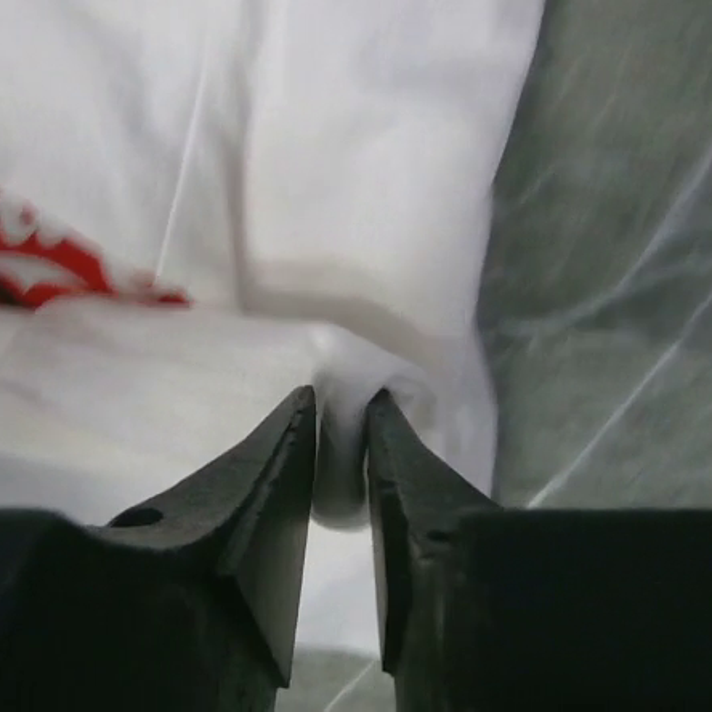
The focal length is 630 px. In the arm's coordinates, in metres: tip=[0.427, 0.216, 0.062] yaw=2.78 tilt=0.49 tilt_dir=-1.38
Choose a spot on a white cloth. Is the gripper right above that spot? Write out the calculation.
White cloth: at (270, 122)
Going straight down, the gripper lands at: (341, 399)
Gap right in the picture ~ -0.025 m
Gap up in the picture ~ 0.059 m
Picture right, in the arm's axes = (cos(yaw), sin(yaw)) = (cos(2.78), sin(2.78)) = (-0.935, 0.354)
Picture up, in the arm's axes = (-sin(yaw), cos(yaw)) = (-0.354, -0.935)
Move = gap right * picture right + gap up * picture up = -0.025 * (-0.935, 0.354) + 0.059 * (-0.354, -0.935) = (0.002, -0.064) m
New position = tip + move = (0.427, 0.216) + (0.002, -0.064) = (0.429, 0.152) m
Distance to move = sqrt(0.002**2 + (-0.064)**2) = 0.064 m
Lined up (within 0.02 m)? 0.064 >= 0.02, so no
